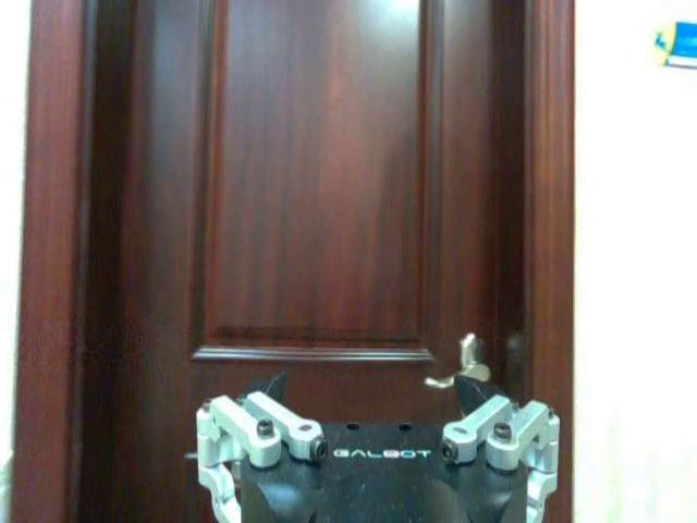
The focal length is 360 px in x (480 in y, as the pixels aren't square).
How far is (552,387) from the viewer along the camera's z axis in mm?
554

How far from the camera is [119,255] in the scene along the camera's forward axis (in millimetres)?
587

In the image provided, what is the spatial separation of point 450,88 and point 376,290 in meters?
0.321

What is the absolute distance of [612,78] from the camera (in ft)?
2.023

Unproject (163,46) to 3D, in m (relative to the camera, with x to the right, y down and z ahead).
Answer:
(-0.334, -0.283, 0.622)

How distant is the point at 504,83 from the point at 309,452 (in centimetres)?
68.4

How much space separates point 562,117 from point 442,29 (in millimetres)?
252

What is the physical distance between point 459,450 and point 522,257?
545mm

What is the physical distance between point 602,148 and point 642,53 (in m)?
0.152

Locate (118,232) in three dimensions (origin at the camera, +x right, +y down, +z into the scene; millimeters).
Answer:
(-390, -35, 584)

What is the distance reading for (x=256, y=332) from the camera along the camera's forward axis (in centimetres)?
61.7

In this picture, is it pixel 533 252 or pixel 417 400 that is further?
pixel 417 400

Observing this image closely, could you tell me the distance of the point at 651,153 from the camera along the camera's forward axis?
2.025 feet

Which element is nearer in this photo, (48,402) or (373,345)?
(48,402)

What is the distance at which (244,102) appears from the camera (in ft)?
2.090

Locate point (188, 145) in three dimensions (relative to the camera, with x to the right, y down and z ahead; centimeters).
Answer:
(-28.8, -15.1, 61.9)

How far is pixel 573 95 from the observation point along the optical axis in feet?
1.912

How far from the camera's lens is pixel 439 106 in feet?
2.216

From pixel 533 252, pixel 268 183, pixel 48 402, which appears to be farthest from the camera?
pixel 268 183

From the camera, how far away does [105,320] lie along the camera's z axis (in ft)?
1.815

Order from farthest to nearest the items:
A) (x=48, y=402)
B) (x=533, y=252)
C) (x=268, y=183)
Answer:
(x=268, y=183) → (x=533, y=252) → (x=48, y=402)

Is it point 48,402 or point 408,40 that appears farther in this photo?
point 408,40

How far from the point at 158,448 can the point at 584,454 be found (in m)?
0.701
